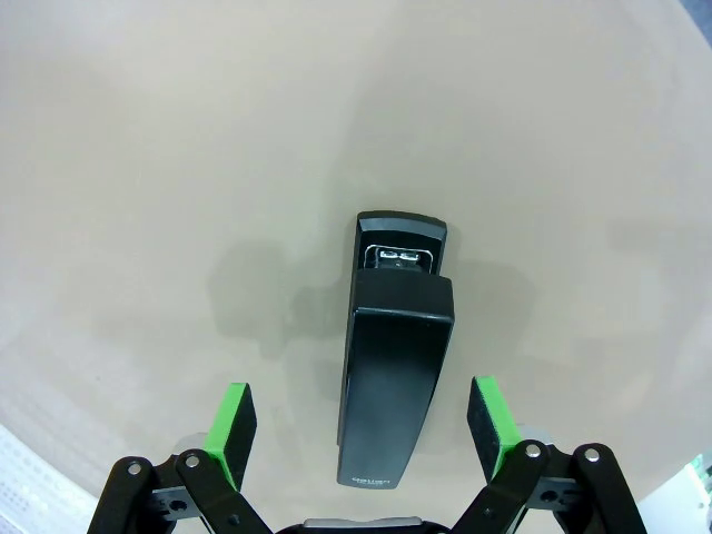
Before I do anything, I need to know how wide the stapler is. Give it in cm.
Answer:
approximately 2.8 centimeters
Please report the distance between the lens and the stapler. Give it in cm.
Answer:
approximately 11.6 centimeters
